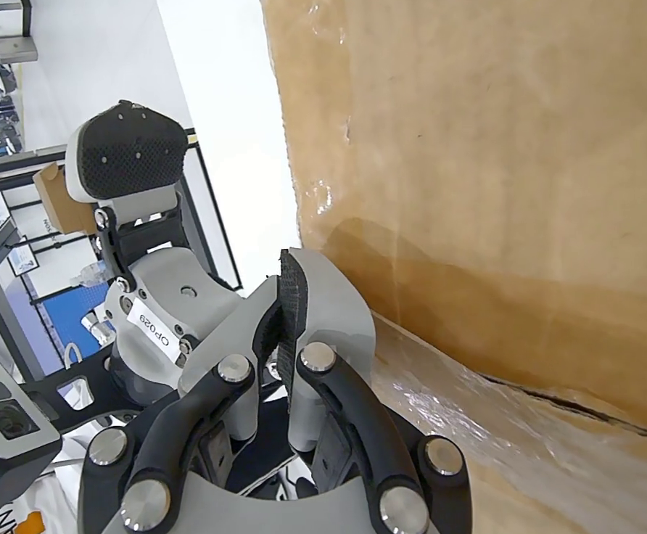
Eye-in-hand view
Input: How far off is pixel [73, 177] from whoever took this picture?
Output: 13.5cm.
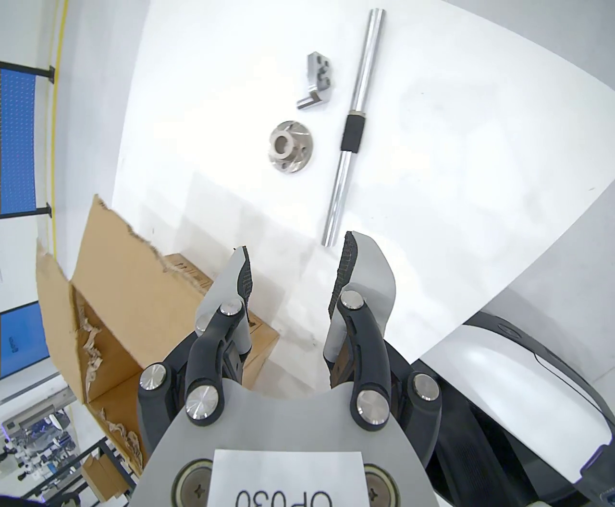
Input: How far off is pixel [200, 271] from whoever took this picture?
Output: 39.9cm.
